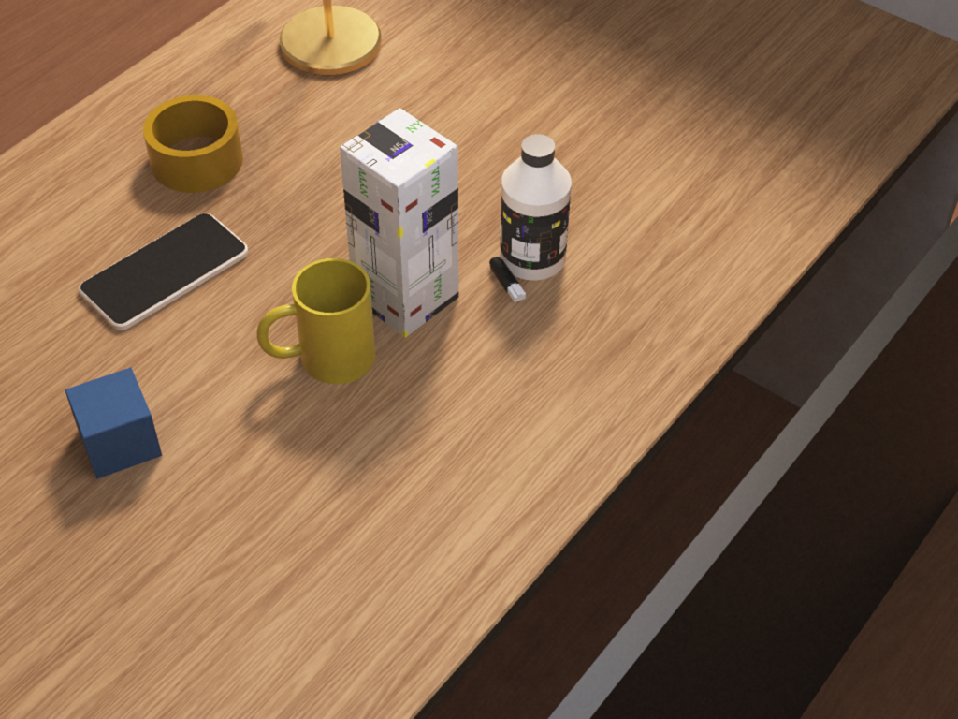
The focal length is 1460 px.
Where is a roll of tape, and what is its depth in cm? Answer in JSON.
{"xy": [192, 124], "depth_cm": 151.0}
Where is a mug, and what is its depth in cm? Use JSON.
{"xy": [327, 334], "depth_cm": 125.7}
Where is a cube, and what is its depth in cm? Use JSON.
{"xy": [113, 422], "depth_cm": 120.6}
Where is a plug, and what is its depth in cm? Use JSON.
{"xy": [506, 279], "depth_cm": 137.5}
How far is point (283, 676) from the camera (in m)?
1.121
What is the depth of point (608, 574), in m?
2.007
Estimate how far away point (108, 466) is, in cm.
123.3
